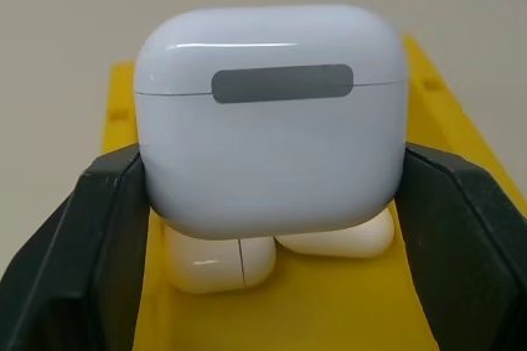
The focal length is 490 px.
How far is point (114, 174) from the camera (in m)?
0.081
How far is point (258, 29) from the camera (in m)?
0.083
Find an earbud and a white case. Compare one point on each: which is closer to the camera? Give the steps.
Earbud: pixel (201, 266), depth ~ 17.9 cm
White case: pixel (272, 107), depth ~ 8.3 cm
Compare the depths: 8.3 < 17.9
Closer to the camera: white case
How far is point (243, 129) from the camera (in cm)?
8.3
